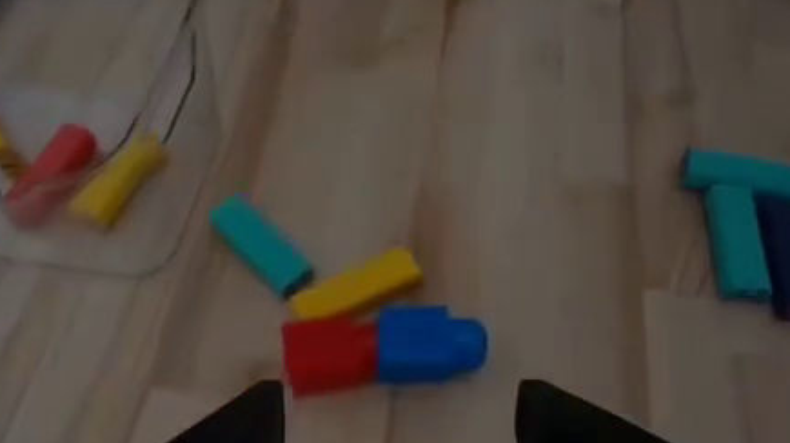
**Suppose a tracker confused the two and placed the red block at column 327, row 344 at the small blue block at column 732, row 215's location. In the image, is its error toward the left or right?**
Right

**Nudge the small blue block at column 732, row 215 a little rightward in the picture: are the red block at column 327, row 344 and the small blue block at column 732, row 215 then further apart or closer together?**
Further apart

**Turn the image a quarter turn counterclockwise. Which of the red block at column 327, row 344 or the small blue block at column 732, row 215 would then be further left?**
The small blue block

